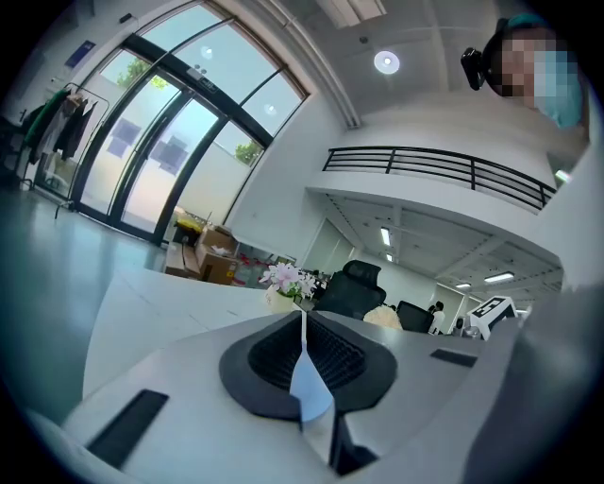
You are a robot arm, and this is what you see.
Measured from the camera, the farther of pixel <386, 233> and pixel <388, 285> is pixel <388, 285>.
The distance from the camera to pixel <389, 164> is 8 ft.
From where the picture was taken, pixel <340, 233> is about 16 ft away.
